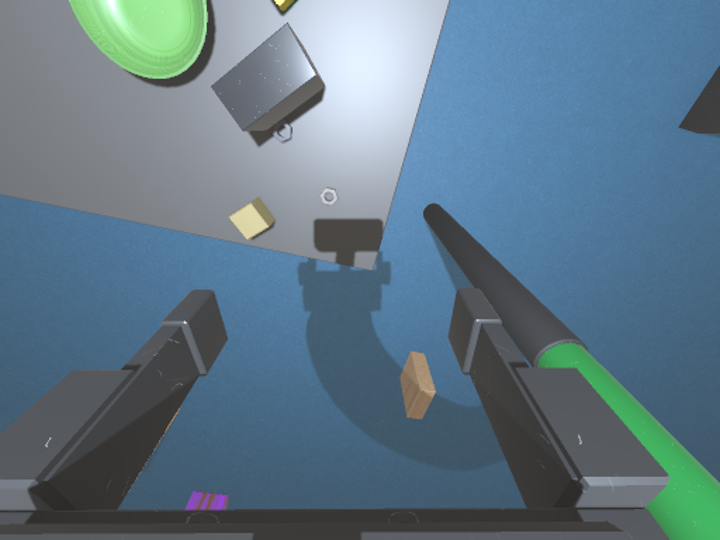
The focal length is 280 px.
Centering the tool tip on the box at (269,82) calls for a sideways translation of 69 mm left.
The block at (252,218) sits 270 mm from the gripper's fingertips.
Aiming the tool tip at the bowl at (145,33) without moving forward requires 208 mm left and 148 mm up.
The straight-line distance between the gripper tips and the nut at (277,134) is 284 mm.
